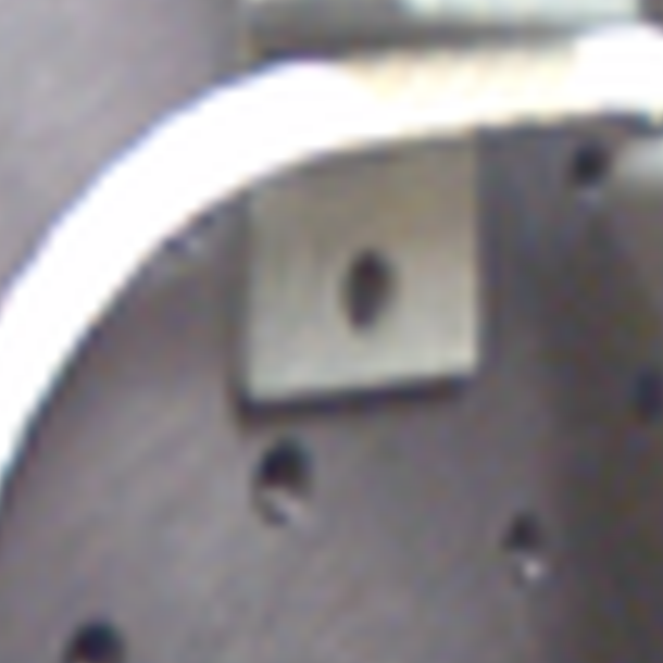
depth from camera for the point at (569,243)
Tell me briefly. From the lens, the point at (569,243) is about 16.1 centimeters away.
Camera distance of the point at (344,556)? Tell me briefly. The point at (344,556) has a depth from the camera of 14.6 centimeters.
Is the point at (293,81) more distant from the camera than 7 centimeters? Yes.
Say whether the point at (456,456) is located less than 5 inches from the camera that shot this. No.
